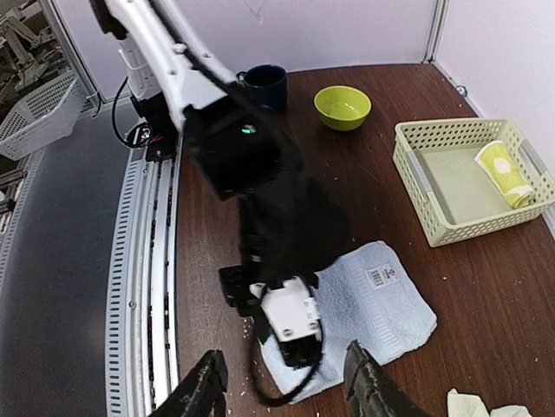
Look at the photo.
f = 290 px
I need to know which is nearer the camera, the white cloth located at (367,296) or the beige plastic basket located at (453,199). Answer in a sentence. Looking at the white cloth located at (367,296) and the beige plastic basket located at (453,199), what sits nearer the lens is the white cloth.
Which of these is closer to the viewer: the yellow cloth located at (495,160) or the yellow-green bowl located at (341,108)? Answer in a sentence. In this photo, of the yellow cloth located at (495,160) and the yellow-green bowl located at (341,108), the one closer to the camera is the yellow cloth.
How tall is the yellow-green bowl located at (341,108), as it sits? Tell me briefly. The yellow-green bowl located at (341,108) stands 0.052 m high.
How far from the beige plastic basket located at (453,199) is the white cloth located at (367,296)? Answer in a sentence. Measured in 3D, the distance from the white cloth located at (367,296) to the beige plastic basket located at (453,199) is 0.246 m.
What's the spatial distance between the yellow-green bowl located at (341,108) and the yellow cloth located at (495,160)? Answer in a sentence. The direct distance between the yellow-green bowl located at (341,108) and the yellow cloth located at (495,160) works out to 0.335 m.
